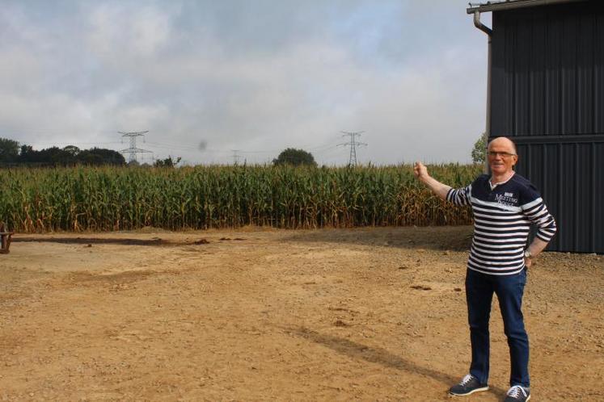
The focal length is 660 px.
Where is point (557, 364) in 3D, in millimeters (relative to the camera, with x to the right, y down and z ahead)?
(2191, 1404, 5633)

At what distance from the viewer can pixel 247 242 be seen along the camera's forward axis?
15578 millimetres

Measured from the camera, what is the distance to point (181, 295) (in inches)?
340

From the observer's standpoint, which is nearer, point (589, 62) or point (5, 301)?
point (5, 301)

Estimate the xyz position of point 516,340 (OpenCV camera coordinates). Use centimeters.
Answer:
(152, 99, 466)

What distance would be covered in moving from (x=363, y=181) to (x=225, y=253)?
839cm

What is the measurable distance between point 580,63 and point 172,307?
330 inches

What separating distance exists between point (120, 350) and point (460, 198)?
338cm

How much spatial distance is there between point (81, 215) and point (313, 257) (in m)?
10.5

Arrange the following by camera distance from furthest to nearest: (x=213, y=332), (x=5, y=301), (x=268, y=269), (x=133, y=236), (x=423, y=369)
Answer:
(x=133, y=236)
(x=268, y=269)
(x=5, y=301)
(x=213, y=332)
(x=423, y=369)

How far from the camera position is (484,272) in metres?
4.67

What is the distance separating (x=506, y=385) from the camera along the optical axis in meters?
5.11

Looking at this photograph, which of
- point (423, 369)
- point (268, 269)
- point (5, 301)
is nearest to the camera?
point (423, 369)

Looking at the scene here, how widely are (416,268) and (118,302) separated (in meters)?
4.86

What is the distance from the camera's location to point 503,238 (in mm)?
4598

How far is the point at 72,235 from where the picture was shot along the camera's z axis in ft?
62.0

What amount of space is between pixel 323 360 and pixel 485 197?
6.90 ft

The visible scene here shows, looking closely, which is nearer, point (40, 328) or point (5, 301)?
point (40, 328)

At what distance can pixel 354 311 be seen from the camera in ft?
25.1

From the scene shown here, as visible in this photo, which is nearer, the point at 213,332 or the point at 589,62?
the point at 213,332

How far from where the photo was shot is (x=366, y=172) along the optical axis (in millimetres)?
21000

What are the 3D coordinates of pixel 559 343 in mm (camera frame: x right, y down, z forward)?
(2461, 1366, 6289)

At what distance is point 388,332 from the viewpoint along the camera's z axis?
6750 mm
